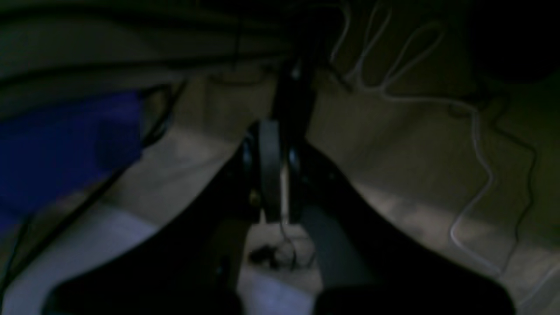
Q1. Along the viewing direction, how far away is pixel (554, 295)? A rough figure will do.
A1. 0.34 metres

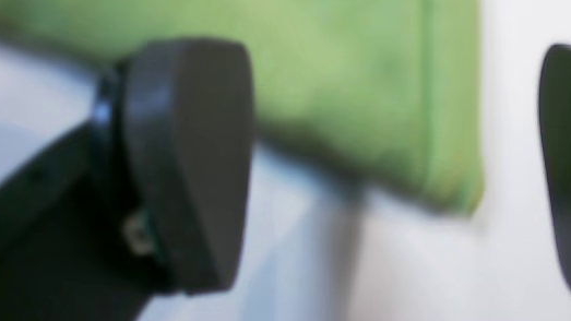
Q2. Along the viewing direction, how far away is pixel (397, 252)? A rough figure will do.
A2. 0.17 metres

